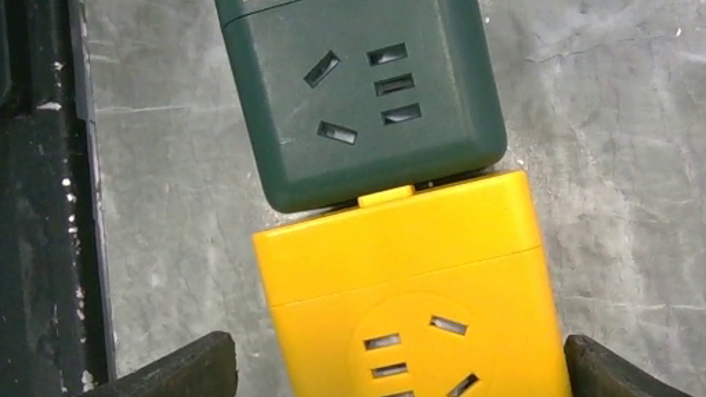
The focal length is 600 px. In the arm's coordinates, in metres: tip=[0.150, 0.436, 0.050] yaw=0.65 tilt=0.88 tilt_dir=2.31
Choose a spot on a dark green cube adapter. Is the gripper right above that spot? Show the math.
Dark green cube adapter: pixel (350, 20)
Going straight down, the gripper lands at: (396, 349)
Gap right in the picture ~ -0.006 m
Gap up in the picture ~ 0.072 m
Picture right, in the arm's axes = (cos(yaw), sin(yaw)) = (cos(0.65), sin(0.65)) = (0.796, 0.605)
Picture up, in the arm's axes = (-sin(yaw), cos(yaw)) = (-0.605, 0.796)
Move = gap right * picture right + gap up * picture up = -0.006 * (0.796, 0.605) + 0.072 * (-0.605, 0.796) = (-0.048, 0.054) m
Target = tip + move = (0.150, 0.436) + (-0.048, 0.054) = (0.102, 0.490) m
Length of the move = sqrt((-0.048)**2 + 0.054**2) = 0.072 m
Lined up (within 0.02 m)? 0.072 >= 0.02, so no
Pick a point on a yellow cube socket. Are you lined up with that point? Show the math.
Yellow cube socket: pixel (406, 282)
Going straight down, the gripper lands at: (396, 349)
Gap right in the picture ~ 0.006 m
Gap up in the picture ~ 0.017 m
Picture right, in the arm's axes = (cos(yaw), sin(yaw)) = (cos(0.65), sin(0.65)) = (0.796, 0.605)
Picture up, in the arm's axes = (-sin(yaw), cos(yaw)) = (-0.605, 0.796)
Move = gap right * picture right + gap up * picture up = 0.006 * (0.796, 0.605) + 0.017 * (-0.605, 0.796) = (-0.006, 0.017) m
Target = tip + move = (0.150, 0.436) + (-0.006, 0.017) = (0.144, 0.453) m
Length of the move = sqrt((-0.006)**2 + 0.017**2) = 0.018 m
Lined up (within 0.02 m)? 0.018 < 0.02, so yes
